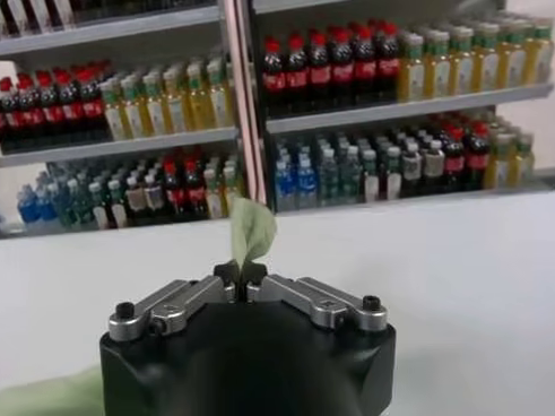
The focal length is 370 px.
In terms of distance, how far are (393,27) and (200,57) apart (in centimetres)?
68.5

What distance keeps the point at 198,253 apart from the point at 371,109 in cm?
93.5

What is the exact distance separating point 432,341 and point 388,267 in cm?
8.6

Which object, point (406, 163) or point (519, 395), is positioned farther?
point (406, 163)

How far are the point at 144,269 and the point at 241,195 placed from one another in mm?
946

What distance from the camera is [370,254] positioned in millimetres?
360

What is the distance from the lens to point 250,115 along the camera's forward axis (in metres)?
1.079

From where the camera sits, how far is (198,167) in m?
1.295

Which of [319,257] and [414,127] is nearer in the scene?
[319,257]

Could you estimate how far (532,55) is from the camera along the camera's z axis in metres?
1.126

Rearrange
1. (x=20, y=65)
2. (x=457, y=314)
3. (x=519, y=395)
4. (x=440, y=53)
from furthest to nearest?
(x=20, y=65), (x=440, y=53), (x=457, y=314), (x=519, y=395)

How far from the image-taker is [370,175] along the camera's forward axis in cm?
126.3

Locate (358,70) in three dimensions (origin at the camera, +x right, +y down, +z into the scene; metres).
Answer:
(0.247, -0.422, 1.158)

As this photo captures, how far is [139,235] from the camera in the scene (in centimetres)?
42.0

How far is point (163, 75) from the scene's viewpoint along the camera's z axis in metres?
1.221

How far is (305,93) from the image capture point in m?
1.199

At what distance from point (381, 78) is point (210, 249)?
3.234 ft

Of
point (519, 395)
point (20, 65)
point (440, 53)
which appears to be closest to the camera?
point (519, 395)

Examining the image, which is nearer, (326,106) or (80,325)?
(80,325)

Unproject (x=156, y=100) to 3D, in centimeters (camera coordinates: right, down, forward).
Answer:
(-39.7, -35.3, 118.4)

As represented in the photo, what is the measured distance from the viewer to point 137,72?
48.49 inches

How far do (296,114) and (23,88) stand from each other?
0.913 metres

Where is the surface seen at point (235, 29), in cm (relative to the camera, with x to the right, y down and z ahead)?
(-11.5, -48.3, 99.6)
